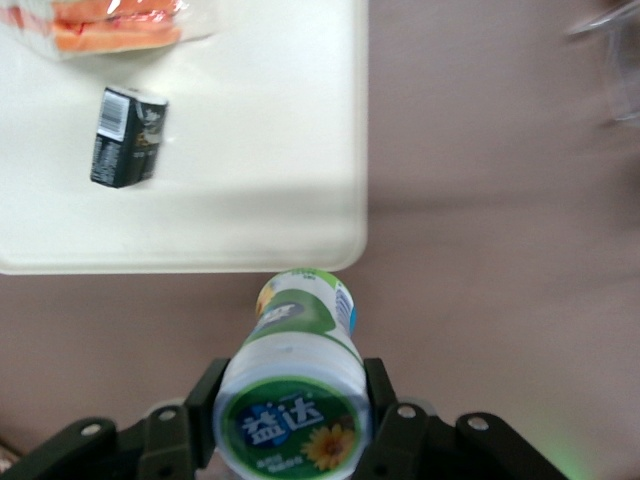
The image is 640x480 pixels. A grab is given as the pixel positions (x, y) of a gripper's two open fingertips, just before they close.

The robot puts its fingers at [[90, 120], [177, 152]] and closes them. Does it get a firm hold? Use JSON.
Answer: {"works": true}

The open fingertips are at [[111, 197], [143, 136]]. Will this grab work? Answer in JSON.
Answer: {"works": false, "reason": "finger_hits_object"}

